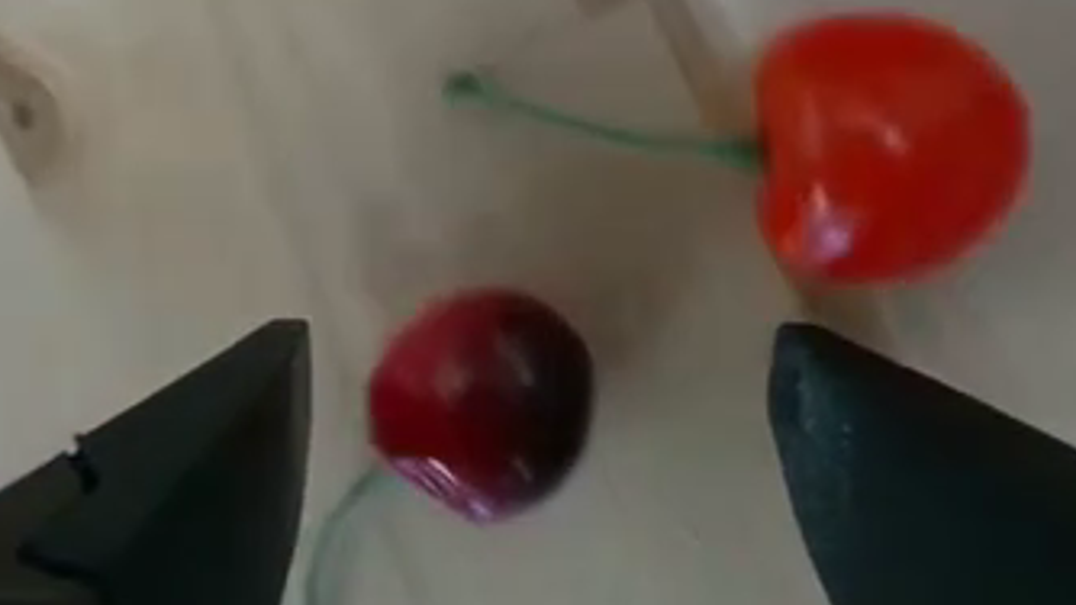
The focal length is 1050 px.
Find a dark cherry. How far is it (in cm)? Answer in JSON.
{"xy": [481, 403], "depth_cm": 10.0}
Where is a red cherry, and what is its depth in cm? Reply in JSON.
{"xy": [890, 143], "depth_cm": 9.3}
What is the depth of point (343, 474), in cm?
12.3
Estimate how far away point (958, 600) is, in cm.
7.4
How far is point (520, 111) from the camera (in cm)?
11.5
